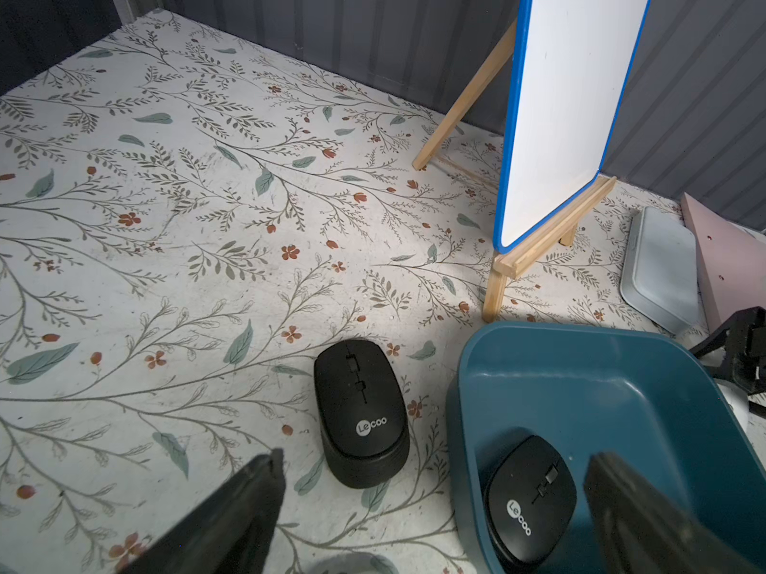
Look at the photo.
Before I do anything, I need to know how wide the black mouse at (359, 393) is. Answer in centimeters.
About 5.7 cm

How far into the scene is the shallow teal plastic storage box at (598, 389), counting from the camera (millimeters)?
About 315 mm

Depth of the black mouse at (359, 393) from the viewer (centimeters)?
About 22.4 cm

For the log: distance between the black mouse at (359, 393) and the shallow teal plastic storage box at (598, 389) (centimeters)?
About 23.4 cm

